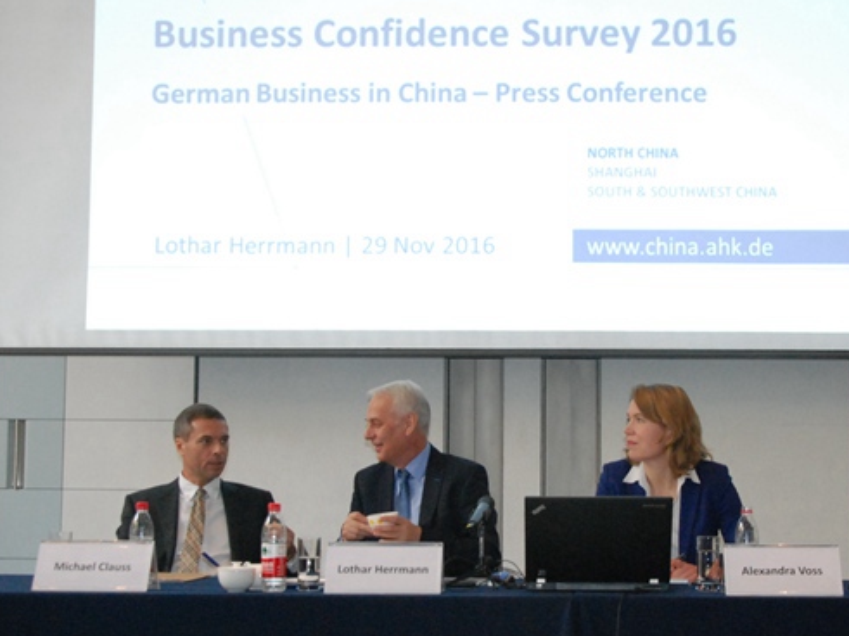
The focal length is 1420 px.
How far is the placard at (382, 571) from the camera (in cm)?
362.4
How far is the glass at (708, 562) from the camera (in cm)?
372.0
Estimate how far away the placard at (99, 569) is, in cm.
364.4
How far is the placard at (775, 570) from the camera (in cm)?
361.4
